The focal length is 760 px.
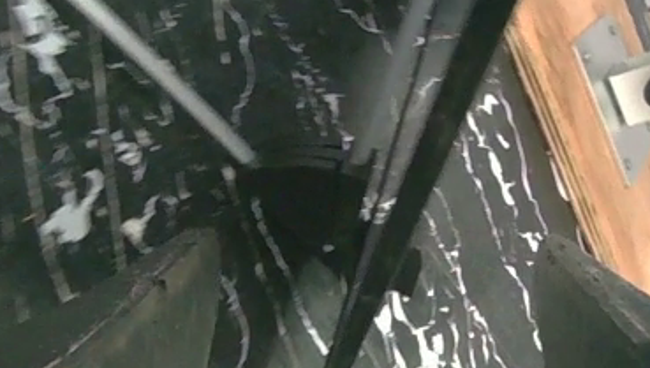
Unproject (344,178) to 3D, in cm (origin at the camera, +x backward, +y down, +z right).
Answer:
(-23.7, -0.2, 0.7)

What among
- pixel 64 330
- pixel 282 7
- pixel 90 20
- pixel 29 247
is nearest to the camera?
pixel 64 330

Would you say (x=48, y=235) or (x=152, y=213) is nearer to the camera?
(x=48, y=235)

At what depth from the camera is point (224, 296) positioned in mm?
221

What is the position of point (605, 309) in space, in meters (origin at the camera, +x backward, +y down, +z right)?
(-0.100, 0.017, 0.038)

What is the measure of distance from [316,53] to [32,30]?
0.368 ft

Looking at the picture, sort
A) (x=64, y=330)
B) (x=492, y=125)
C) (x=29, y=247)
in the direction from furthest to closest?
(x=492, y=125), (x=29, y=247), (x=64, y=330)

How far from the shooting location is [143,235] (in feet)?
0.677

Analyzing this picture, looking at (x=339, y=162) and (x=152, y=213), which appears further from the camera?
(x=339, y=162)

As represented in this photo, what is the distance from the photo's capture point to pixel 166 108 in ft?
0.728

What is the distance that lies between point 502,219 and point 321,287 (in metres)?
0.141

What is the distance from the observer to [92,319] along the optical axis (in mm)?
100

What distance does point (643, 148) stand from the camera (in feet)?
1.675

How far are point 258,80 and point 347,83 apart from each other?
0.161ft

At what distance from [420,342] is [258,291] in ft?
0.271

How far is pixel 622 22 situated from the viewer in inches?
21.88

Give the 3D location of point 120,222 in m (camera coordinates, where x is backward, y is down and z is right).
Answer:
(-0.202, 0.010, -0.052)

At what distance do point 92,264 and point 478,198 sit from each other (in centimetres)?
20.4

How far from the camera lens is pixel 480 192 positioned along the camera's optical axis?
0.352 m

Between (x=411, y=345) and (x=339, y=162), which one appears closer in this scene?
(x=339, y=162)

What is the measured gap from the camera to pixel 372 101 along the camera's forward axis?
0.303 meters

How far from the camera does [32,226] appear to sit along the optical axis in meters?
0.183

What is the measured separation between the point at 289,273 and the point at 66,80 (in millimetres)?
90
